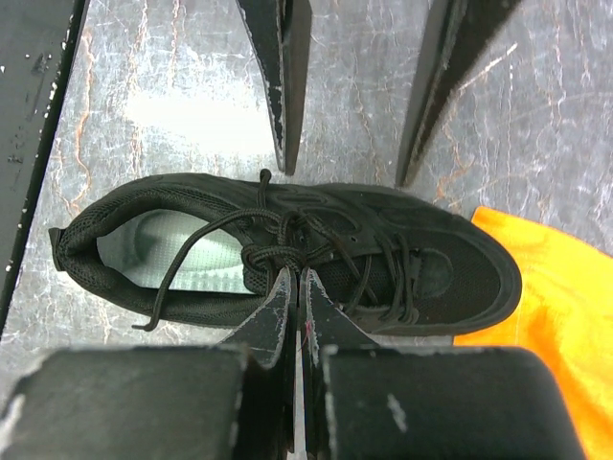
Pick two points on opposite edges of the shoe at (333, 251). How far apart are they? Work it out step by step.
Physical size ≈ 25.3 cm
Edge pixels: (52, 247), (508, 255)
Apparent size = √((508 − 52)² + (255 − 247)²) = 456 px
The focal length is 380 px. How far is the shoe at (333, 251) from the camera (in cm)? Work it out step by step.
Distance from the camera = focal length × physical size / apparent size = 380 × 25.3 / 456 = 21.1 cm
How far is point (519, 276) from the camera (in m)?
0.236
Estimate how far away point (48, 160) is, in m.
0.280
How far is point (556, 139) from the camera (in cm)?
29.7
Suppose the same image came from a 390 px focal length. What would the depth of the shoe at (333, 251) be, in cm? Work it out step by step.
Distance from the camera = focal length × physical size / apparent size = 390 × 25.3 / 456 = 21.6 cm
